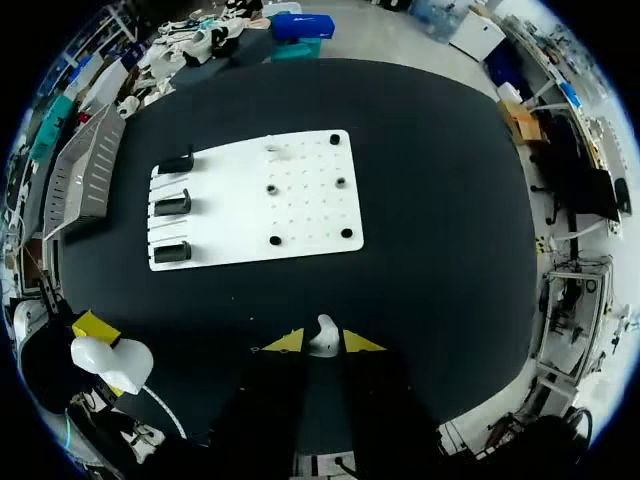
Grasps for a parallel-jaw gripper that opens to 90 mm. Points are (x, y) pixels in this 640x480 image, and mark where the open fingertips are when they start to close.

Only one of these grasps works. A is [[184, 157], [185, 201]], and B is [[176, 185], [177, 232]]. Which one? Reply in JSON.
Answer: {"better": "B", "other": "finger_hits_object"}

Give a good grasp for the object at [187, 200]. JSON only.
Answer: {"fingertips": [[179, 193], [179, 223]]}

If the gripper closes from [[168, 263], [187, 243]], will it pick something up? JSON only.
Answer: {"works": false, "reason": "too_narrow"}

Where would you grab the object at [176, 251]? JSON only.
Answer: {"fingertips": [[175, 237], [179, 270]]}

